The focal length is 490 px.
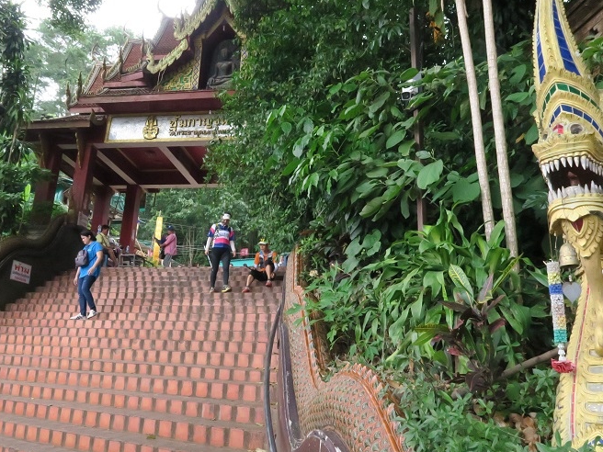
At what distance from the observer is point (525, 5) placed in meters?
4.90

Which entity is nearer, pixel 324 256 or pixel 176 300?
pixel 324 256

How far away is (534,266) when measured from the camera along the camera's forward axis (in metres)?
2.90

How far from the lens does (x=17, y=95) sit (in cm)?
951

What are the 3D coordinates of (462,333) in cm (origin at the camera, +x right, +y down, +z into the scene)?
(80, 53, 248)

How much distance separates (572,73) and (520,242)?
185 cm

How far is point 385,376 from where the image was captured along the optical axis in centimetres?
258

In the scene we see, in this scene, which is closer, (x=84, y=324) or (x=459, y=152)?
(x=459, y=152)

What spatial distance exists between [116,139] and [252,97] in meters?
6.29

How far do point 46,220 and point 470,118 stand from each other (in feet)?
31.5

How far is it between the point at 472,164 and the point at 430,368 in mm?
1860

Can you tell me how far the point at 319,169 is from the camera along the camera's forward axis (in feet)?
13.3

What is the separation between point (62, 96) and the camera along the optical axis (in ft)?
86.6

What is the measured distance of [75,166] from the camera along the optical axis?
11.7 meters

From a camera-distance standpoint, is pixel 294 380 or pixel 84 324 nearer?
pixel 294 380

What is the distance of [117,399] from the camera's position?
14.8 feet

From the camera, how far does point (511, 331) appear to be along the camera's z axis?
2709 millimetres

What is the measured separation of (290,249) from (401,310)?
3.12 meters

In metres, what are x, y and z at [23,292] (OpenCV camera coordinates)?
(-4.97, 1.19, 8.80)

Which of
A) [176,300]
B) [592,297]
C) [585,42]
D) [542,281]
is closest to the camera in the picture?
[592,297]

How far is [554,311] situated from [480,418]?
26.2 inches

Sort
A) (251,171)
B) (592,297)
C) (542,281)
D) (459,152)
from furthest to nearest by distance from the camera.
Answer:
(251,171), (459,152), (542,281), (592,297)

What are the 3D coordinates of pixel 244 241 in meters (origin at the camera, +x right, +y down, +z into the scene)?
(-2.77, 0.72, 23.73)
